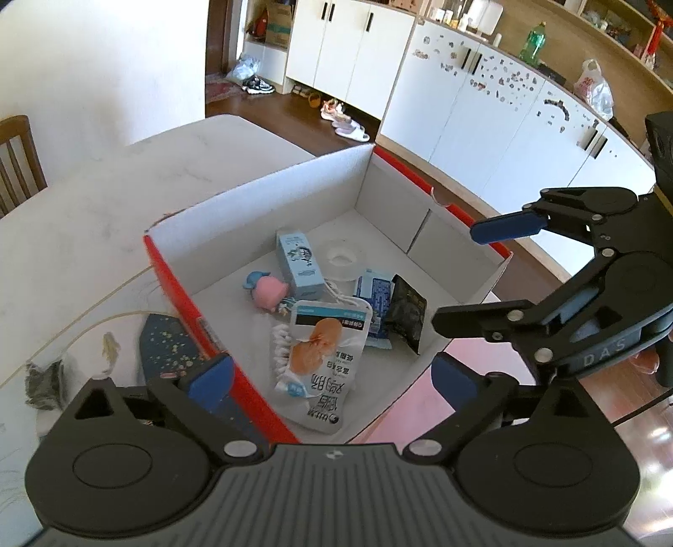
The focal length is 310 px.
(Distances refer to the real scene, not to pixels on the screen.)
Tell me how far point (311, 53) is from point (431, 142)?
877mm

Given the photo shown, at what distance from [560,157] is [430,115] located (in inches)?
25.95

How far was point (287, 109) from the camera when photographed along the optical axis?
1732mm

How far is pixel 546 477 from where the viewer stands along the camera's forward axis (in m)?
0.044

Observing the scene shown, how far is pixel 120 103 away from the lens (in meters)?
0.673

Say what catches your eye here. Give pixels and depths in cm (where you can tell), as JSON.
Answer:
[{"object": "pink toy", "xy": [269, 290], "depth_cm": 29.1}, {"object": "light blue carton", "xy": [301, 265], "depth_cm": 30.9}, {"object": "white pouch", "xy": [320, 358], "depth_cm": 25.6}, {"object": "red-and-white box", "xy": [261, 202], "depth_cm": 28.2}, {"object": "clear tape roll", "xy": [343, 257]}, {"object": "black packet", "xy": [406, 307], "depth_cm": 30.4}]

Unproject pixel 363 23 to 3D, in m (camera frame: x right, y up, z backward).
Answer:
(0.115, 1.329, -1.168)

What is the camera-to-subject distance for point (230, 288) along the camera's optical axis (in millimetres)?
305

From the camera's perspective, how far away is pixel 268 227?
0.315 metres

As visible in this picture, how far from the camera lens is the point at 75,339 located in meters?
0.231

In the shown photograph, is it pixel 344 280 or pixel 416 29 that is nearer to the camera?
pixel 344 280

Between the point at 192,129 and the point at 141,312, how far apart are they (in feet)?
1.168

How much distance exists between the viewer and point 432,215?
327 millimetres

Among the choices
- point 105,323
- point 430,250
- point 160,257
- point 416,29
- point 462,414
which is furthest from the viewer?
point 416,29

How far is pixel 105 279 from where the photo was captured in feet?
0.906

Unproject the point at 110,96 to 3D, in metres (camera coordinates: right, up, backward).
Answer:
(-0.703, 0.578, -0.627)

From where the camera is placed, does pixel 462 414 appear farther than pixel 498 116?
No

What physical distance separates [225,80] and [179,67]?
1.325 meters
